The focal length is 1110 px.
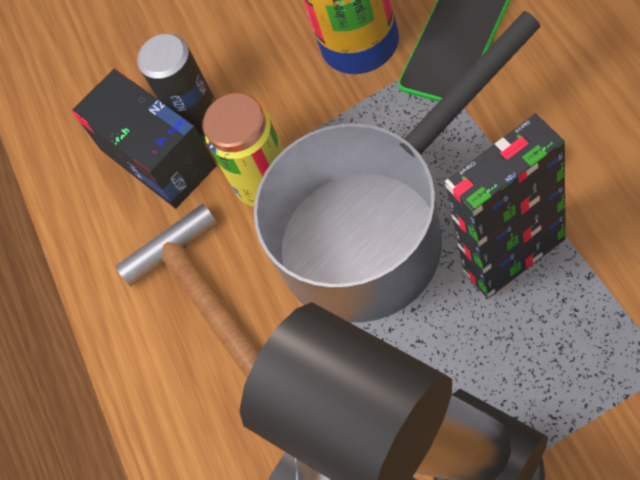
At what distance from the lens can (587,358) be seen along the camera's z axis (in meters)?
1.018

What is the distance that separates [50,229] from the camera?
1.196m

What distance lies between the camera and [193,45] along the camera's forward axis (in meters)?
1.265

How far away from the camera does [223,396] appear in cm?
107.3

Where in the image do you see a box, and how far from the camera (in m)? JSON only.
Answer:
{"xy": [510, 205], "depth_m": 0.933}

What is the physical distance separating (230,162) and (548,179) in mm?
307

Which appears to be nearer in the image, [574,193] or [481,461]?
[481,461]

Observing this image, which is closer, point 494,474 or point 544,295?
point 494,474

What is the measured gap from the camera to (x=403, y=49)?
1205 millimetres

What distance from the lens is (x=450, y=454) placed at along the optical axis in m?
0.676

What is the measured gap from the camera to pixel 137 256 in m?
1.129

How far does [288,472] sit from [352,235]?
520 mm

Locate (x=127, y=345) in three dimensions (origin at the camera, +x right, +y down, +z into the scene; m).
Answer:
(-0.193, 0.106, 1.118)

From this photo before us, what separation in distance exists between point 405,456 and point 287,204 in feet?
1.983

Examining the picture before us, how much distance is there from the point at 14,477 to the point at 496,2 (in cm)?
113.8

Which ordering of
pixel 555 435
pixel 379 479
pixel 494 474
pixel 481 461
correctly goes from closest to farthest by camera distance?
pixel 379 479 < pixel 481 461 < pixel 494 474 < pixel 555 435

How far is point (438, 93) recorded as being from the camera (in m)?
1.162

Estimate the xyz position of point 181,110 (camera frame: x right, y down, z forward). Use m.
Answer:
(-0.142, -0.133, 1.143)
